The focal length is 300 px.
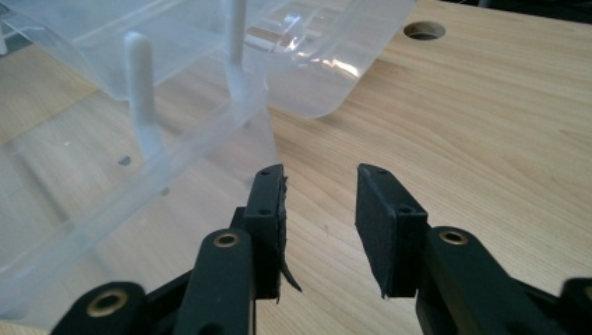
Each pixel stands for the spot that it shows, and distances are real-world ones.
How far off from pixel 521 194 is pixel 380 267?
197mm

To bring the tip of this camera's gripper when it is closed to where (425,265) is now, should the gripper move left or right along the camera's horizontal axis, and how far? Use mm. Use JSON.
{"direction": "right", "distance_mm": 21}

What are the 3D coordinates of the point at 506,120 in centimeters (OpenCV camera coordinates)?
(18.5, -4.1, 26.5)

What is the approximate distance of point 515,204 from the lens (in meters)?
0.213

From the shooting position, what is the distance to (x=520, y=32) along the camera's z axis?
34.7cm

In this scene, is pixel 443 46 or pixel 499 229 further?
pixel 443 46

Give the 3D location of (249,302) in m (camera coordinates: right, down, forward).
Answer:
(-0.008, 0.023, 0.052)

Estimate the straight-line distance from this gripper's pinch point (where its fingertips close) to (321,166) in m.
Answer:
0.147

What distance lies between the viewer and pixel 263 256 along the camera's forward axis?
76 mm

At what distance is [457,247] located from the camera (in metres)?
0.065

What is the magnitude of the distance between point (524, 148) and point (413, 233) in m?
0.234

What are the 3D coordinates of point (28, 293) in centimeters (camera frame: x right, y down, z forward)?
(-10.4, 4.9, 11.8)

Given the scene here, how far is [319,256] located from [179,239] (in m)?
0.107

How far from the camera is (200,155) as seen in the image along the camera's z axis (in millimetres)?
159

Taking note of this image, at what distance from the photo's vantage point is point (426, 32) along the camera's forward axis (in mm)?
384

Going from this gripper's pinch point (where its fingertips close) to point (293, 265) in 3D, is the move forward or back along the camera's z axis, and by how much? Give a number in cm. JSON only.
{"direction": "forward", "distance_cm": 9.3}

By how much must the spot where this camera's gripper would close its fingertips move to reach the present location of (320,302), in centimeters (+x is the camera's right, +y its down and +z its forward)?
(0.7, 7.8, 7.6)

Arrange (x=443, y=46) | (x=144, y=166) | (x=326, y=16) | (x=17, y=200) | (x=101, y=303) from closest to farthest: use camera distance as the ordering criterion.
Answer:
(x=101, y=303), (x=144, y=166), (x=17, y=200), (x=443, y=46), (x=326, y=16)

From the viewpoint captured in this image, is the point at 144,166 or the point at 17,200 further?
the point at 17,200

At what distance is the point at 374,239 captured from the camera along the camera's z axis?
8.5 cm

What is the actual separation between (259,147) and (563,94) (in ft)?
0.932

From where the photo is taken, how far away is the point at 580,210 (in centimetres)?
20.5

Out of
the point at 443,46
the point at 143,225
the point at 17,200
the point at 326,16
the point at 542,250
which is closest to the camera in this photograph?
the point at 542,250

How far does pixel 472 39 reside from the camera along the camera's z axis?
1.153ft

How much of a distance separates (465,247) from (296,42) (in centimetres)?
38.4

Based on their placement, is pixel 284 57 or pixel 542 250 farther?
pixel 284 57

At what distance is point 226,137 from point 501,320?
0.146 meters
